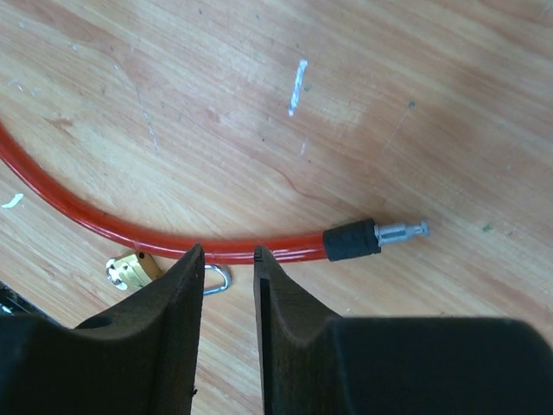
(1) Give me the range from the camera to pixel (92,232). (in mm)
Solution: 265 millimetres.
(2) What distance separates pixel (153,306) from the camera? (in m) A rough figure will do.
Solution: 0.08 metres.
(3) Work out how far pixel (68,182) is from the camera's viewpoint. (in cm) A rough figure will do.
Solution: 25 centimetres.
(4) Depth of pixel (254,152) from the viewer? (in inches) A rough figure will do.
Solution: 8 inches.
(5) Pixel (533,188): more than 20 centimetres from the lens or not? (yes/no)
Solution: No.
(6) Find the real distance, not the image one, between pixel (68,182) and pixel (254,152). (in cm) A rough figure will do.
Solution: 15 centimetres.
